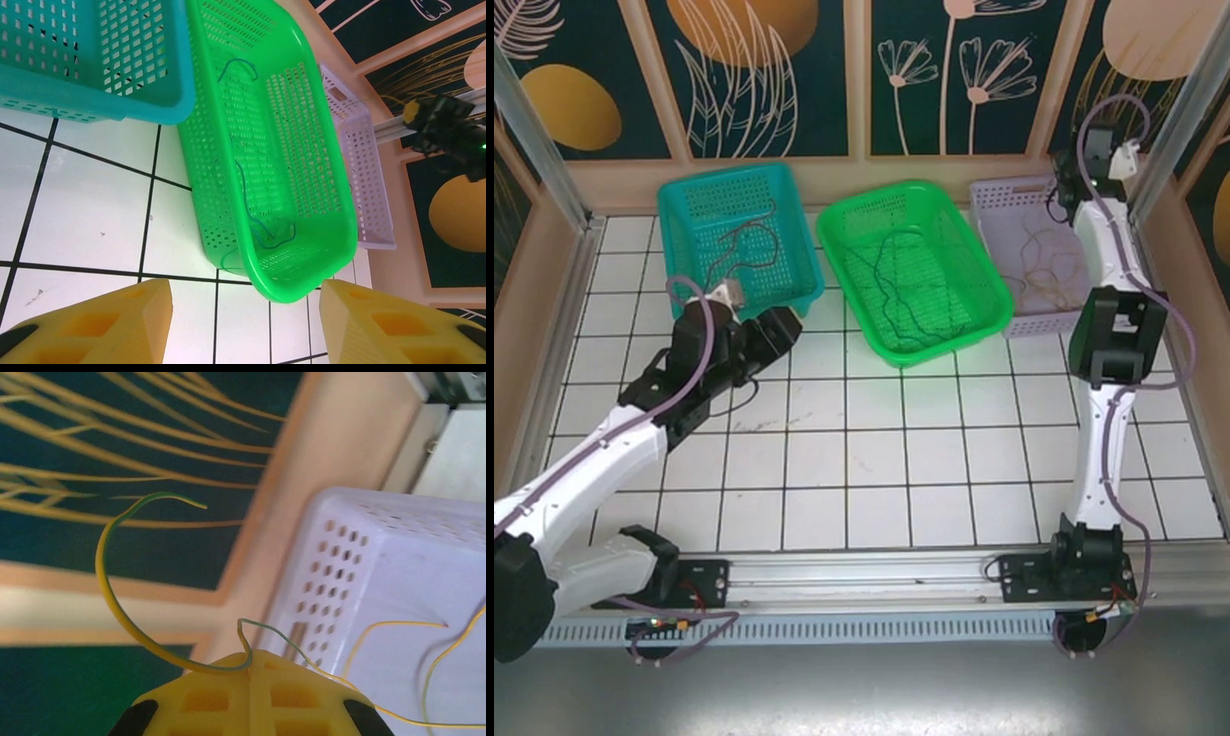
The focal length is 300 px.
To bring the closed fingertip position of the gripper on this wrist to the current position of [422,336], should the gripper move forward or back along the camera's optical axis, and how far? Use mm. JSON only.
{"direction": "back", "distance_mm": 34}

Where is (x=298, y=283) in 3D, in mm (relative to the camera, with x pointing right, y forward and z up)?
(58, 306, -102)

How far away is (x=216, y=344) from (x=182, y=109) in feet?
0.832

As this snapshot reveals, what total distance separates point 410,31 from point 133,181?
21.85 inches

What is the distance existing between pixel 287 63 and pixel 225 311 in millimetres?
383

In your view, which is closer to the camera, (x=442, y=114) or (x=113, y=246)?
(x=113, y=246)

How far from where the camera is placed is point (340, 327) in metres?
0.076

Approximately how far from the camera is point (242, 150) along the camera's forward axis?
438mm

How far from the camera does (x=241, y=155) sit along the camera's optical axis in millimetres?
432

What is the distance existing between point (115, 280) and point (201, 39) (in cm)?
23.1

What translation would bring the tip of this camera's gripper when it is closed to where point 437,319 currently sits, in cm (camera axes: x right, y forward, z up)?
(4.2, -2.8, 0.4)

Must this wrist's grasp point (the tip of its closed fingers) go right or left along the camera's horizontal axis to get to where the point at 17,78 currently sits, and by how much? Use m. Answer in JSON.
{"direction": "left", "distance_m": 0.112}

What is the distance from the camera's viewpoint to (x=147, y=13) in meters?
0.265

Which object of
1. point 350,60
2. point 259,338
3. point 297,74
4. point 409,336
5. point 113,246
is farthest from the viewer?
point 350,60

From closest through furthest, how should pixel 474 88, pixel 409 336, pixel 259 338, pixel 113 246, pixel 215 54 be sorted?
pixel 409 336
pixel 113 246
pixel 259 338
pixel 215 54
pixel 474 88

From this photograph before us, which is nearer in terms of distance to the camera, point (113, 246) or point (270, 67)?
point (113, 246)

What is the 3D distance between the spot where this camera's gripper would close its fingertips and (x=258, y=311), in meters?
0.324

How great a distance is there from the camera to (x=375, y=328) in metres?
0.063

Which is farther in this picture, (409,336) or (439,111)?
(439,111)

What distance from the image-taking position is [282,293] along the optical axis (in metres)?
0.278

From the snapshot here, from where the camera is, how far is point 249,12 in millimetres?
404

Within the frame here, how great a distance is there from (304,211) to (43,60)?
38.5cm

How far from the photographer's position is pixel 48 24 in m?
0.268

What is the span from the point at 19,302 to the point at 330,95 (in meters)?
0.607

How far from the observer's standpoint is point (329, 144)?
1.516ft

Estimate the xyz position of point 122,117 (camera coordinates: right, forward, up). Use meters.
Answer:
(-0.075, 0.189, 0.042)

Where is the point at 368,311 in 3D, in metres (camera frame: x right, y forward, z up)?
(0.030, 0.070, -0.030)
